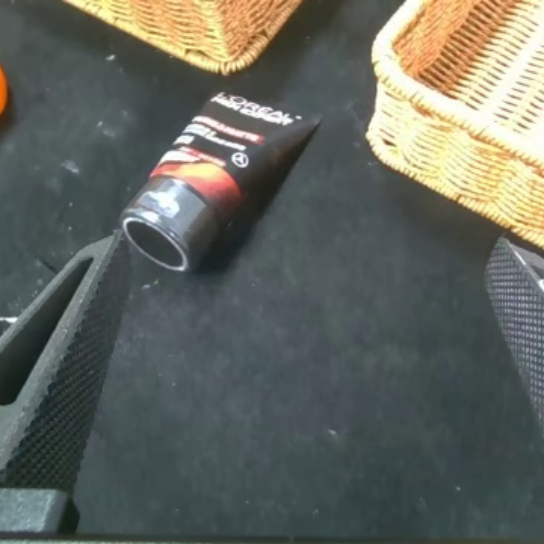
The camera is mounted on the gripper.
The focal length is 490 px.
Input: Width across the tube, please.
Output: 0.053m
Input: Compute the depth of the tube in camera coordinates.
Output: 0.282m
